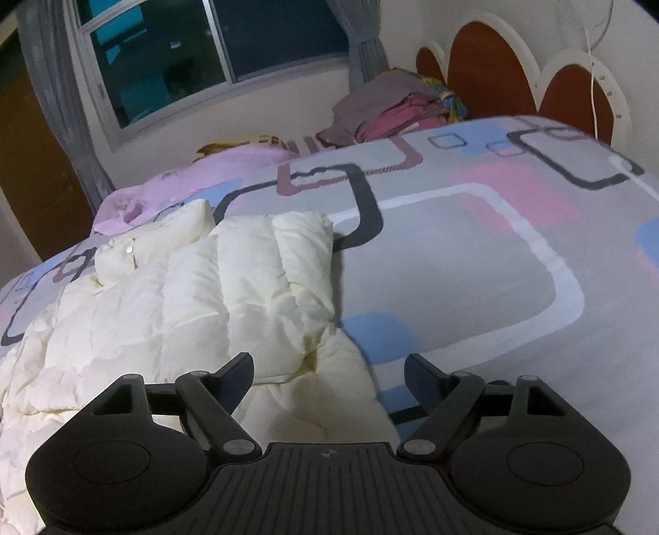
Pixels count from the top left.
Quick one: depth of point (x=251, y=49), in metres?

Approx. 1.377m.

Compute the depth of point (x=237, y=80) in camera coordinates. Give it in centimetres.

Approx. 148.2cm.

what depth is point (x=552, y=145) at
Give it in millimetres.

Approx. 434mm.

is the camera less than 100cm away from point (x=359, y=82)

Nope.

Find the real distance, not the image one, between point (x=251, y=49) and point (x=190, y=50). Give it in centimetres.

Approx. 37.9cm.

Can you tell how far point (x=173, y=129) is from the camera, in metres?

Approx. 1.532m.

